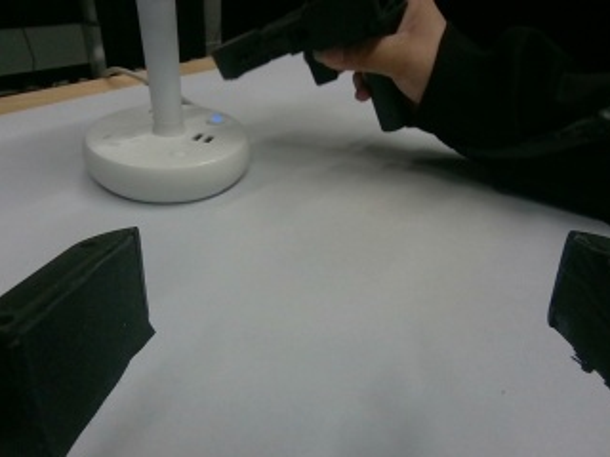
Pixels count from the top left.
Tell me the distance between the camera and the spot at pixel (60, 71). [m]
1.44 m.
How far from the camera would you say the spot at pixel (578, 429) is? [m]
0.18 m.
Say the depth of the spot at pixel (435, 298). [m]
0.23 m.
Depth of the spot at pixel (246, 250) from the viewer? [m]
0.25 m.
